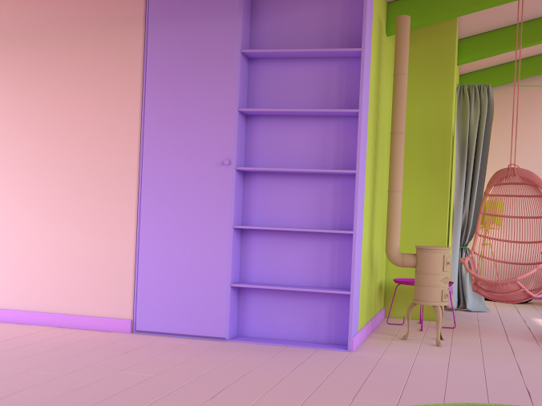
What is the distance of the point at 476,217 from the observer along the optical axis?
341 inches

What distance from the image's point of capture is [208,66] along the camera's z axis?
5798mm

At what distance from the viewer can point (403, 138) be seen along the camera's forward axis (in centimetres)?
615

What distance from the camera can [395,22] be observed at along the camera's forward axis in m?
6.65

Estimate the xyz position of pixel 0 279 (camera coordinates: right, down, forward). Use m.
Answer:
(-2.36, 0.67, 6.28)

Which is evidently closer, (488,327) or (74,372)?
(74,372)

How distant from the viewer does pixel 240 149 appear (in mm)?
5833

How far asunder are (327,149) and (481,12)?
299cm

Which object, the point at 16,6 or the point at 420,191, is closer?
the point at 16,6

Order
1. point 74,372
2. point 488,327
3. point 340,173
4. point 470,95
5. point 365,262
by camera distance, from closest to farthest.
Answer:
1. point 74,372
2. point 340,173
3. point 365,262
4. point 488,327
5. point 470,95

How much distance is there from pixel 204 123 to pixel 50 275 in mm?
1885

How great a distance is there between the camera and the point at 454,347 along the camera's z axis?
5.85m

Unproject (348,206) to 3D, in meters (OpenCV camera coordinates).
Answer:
(0.62, 0.03, 5.72)

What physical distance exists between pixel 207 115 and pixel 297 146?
773mm

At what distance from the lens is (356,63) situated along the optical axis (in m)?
5.74

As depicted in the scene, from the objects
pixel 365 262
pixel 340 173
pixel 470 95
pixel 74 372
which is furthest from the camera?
pixel 470 95

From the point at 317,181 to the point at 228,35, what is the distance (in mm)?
1370

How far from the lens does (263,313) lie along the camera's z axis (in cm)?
587

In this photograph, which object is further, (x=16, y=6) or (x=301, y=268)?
(x=16, y=6)

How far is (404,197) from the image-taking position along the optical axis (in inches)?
296

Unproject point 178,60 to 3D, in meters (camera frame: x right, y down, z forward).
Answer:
(-0.75, -1.16, 5.87)

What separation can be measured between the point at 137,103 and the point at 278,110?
1.21 metres

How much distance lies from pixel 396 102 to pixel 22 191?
10.9ft
